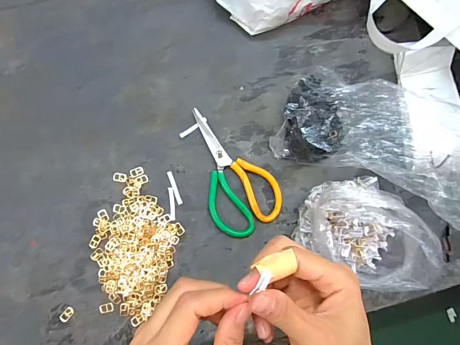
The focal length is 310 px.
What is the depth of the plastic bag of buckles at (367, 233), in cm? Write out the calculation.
Edges: (310, 191), (437, 281)
Physical size ≈ 20.5 cm
Apparent size = √((437 − 310)² + (281 − 191)²) = 156 px
Depth = focal length × physical size ÷ apparent size = 310 × 20.5 ÷ 156 = 40.7 cm
